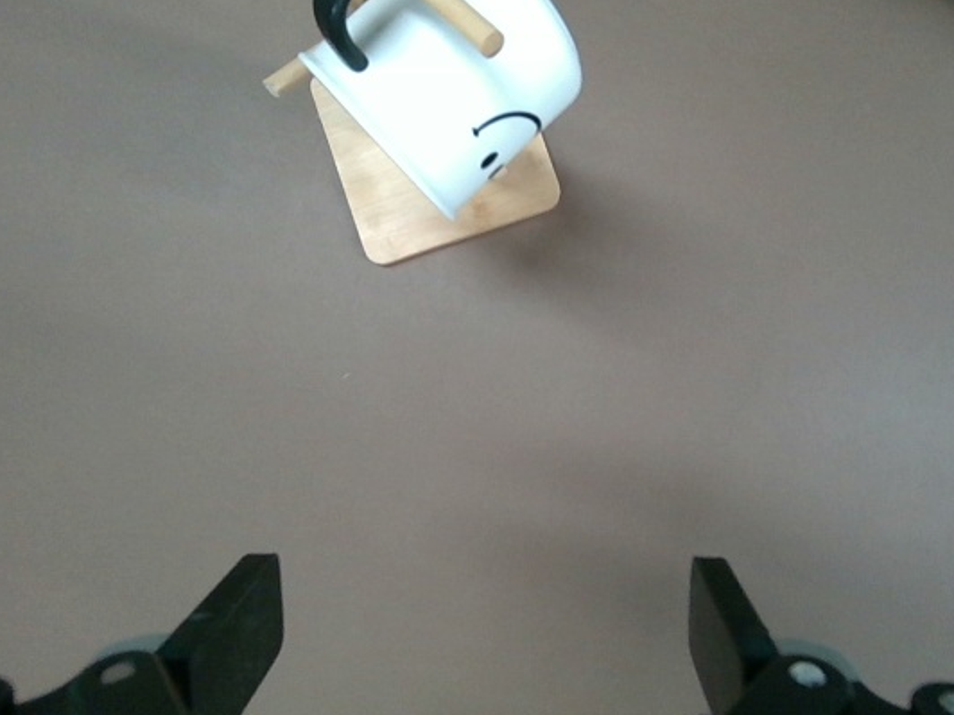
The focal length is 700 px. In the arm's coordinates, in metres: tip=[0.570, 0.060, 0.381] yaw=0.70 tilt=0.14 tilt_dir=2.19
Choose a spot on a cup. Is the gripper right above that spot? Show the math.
Cup: at (454, 85)
Spot straight below the gripper: (512, 438)
Offset right in the image ≈ -0.015 m
Offset up in the image ≈ 0.163 m
Image right, in the arm's axes = (cos(yaw), sin(yaw)) = (cos(0.70), sin(0.70)) = (0.765, 0.644)
Image up, in the arm's axes = (-sin(yaw), cos(yaw)) = (-0.644, 0.765)
Move = offset right × image right + offset up × image up = -0.015 × (0.765, 0.644) + 0.163 × (-0.644, 0.765) = (-0.116, 0.115) m
Goal = tip + move = (0.570, 0.060) + (-0.116, 0.115) = (0.454, 0.175) m
Length of the move = √((-0.116)² + 0.115²) = 0.163 m
Lined up (within 0.02 m)? 0.163 ≥ 0.02, so no
